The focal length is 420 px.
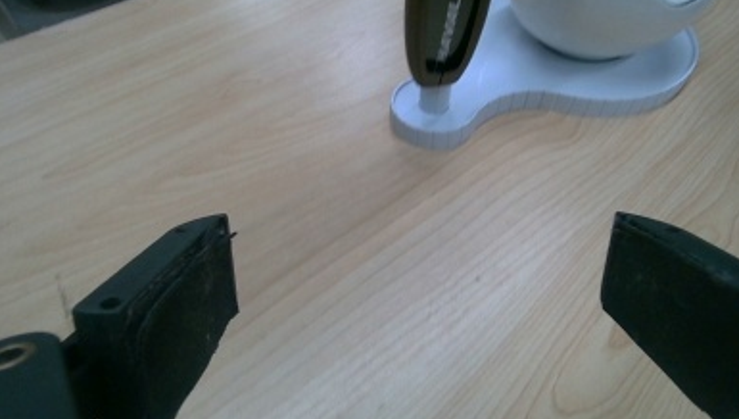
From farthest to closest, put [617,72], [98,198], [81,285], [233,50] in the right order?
[233,50], [617,72], [98,198], [81,285]

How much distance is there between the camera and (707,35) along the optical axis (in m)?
0.331

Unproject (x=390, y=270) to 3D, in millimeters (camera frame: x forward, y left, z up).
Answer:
(222, -11, -32)

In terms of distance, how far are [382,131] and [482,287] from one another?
124mm

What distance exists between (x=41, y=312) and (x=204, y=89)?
0.179m

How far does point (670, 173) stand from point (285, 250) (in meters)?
0.238

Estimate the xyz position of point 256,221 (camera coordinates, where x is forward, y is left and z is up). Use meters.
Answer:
(0.243, 0.066, -0.007)

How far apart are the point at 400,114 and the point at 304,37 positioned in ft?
0.446

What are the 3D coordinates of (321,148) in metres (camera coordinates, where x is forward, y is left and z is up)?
(0.274, 0.031, 0.040)

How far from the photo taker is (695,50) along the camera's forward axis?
0.978ft

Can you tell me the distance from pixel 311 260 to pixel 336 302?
0.029 meters

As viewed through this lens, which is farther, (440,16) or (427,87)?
(427,87)

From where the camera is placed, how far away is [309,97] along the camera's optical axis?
303 mm

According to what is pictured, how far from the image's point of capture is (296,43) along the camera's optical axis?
0.342m

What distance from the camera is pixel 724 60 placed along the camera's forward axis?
31.3 centimetres

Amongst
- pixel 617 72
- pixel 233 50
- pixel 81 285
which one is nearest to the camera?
pixel 81 285

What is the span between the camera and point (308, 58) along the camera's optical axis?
330 mm

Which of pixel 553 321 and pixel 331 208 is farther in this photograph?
pixel 331 208

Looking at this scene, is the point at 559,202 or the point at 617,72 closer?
the point at 559,202

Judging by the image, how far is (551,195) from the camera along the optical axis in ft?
0.809

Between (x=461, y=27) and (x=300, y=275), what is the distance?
0.150 metres

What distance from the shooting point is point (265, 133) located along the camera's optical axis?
0.930 ft

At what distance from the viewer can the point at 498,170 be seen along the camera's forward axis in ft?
0.848
